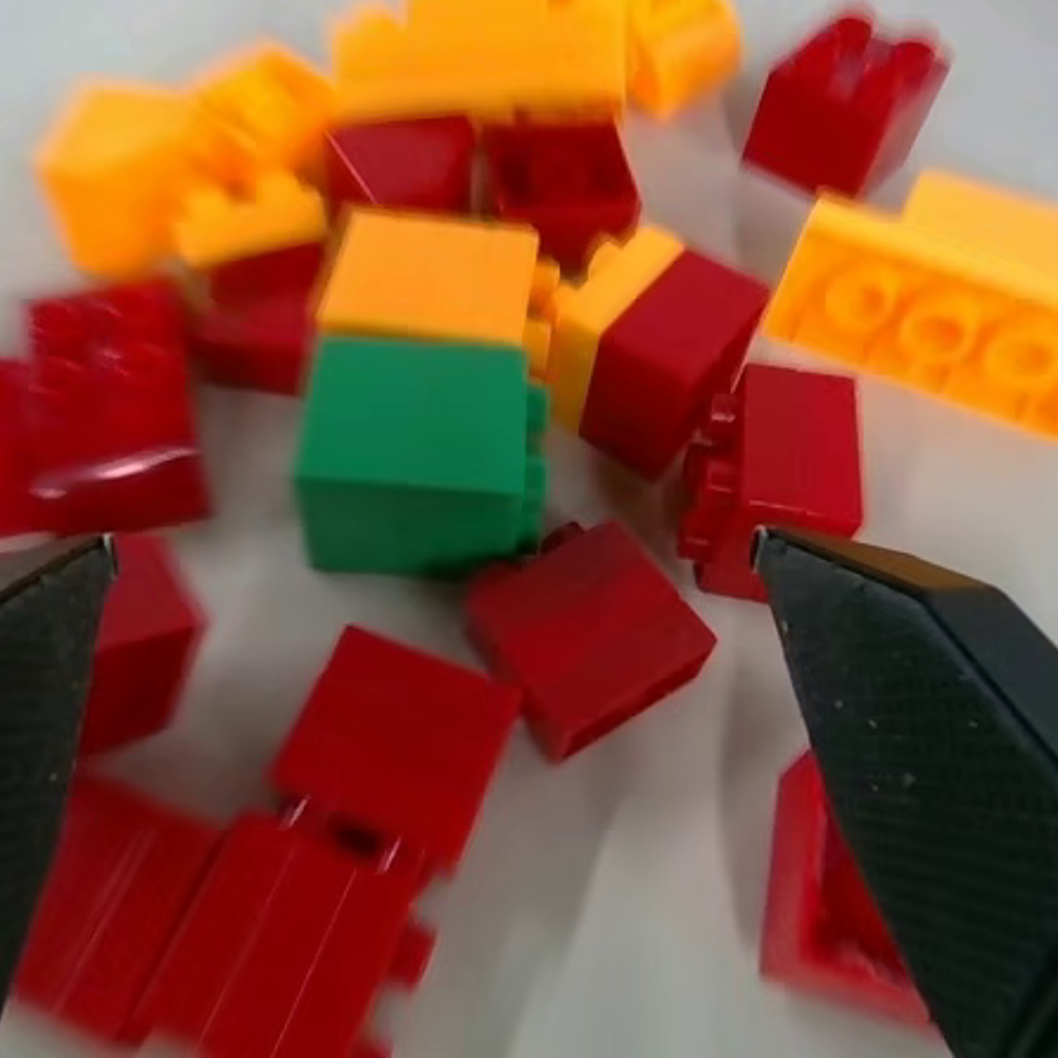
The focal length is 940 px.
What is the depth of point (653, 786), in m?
0.142
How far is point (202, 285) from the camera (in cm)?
19.2
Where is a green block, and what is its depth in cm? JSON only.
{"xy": [421, 466], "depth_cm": 14.3}
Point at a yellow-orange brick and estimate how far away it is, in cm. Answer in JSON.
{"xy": [954, 297], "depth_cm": 17.2}
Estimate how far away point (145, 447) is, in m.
0.157
